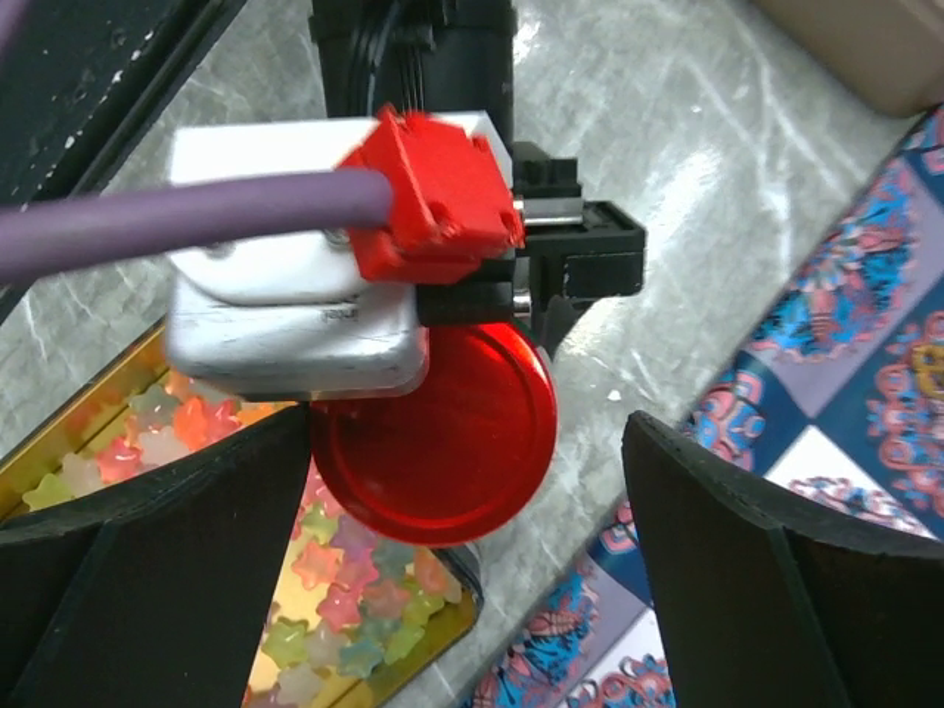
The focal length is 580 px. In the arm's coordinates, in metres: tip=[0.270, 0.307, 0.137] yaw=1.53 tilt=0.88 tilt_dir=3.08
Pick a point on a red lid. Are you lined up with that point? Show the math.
Red lid: pixel (434, 465)
Going straight down, the gripper lands at: (462, 423)
Gap right in the image ≈ -0.007 m
Gap up in the image ≈ -0.009 m
Image right, in the arm's axes = (cos(yaw), sin(yaw)) = (cos(1.53), sin(1.53)) = (0.041, 0.999)
Image up, in the arm's axes = (-sin(yaw), cos(yaw)) = (-0.999, 0.041)
Move = gap right × image right + gap up × image up = -0.007 × (0.041, 0.999) + (-0.009) × (-0.999, 0.041) = (0.009, -0.007) m
Target = tip + move = (0.270, 0.307) + (0.009, -0.007) = (0.279, 0.300) m
Distance to move = √(0.009² + (-0.007)²) = 0.011 m
Lined up (within 0.02 m)? 0.011 < 0.02, so yes
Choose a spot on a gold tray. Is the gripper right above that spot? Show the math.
Gold tray: pixel (86, 424)
Going straight down, the gripper lands at: (462, 423)
Gap right in the image ≈ -0.170 m
Gap up in the image ≈ -0.014 m
Image right, in the arm's axes = (cos(yaw), sin(yaw)) = (cos(1.53), sin(1.53)) = (0.041, 0.999)
Image up, in the arm's axes = (-sin(yaw), cos(yaw)) = (-0.999, 0.041)
Move = gap right × image right + gap up × image up = -0.170 × (0.041, 0.999) + (-0.014) × (-0.999, 0.041) = (0.007, -0.170) m
Target = tip + move = (0.270, 0.307) + (0.007, -0.170) = (0.277, 0.137) m
Distance to move = √(0.007² + (-0.170)²) = 0.170 m
Lined up (within 0.02 m)? 0.170 ≥ 0.02, so no
